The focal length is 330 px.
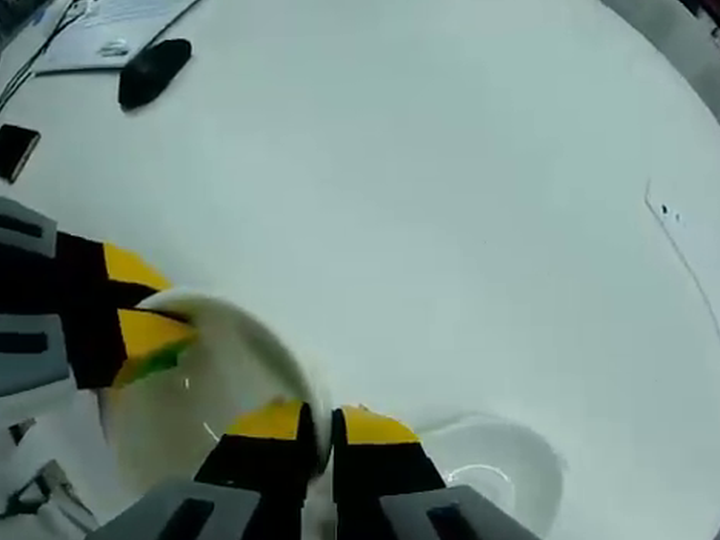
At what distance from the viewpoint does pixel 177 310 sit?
113 millimetres

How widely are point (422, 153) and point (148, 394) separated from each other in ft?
0.76

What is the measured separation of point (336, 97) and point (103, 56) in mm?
334

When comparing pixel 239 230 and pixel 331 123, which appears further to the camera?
pixel 331 123

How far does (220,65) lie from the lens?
9.92 inches

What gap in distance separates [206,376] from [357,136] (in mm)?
193

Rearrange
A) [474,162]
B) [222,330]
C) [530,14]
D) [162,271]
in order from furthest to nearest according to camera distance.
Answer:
[530,14] > [474,162] > [162,271] > [222,330]

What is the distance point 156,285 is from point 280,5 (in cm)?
36.4

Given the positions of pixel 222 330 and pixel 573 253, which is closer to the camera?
pixel 222 330

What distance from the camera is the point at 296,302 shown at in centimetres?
19.7

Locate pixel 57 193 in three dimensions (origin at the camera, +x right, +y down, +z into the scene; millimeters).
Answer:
(-297, -73, 210)

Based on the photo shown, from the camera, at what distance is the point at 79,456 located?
150 millimetres

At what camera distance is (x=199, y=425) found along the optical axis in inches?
4.50

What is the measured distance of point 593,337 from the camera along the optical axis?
19.7 cm

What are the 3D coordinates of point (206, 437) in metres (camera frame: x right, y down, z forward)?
(-0.062, 0.073, 0.114)

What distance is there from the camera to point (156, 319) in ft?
0.34

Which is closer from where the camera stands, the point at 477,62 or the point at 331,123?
the point at 331,123

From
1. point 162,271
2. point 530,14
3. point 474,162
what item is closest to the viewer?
point 162,271

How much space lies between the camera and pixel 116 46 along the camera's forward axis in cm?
25.4

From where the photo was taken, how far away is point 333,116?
235 millimetres

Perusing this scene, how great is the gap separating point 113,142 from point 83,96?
139 millimetres

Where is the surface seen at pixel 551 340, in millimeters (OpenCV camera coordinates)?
(135, 50, 196)

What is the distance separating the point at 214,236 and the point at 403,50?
0.25m
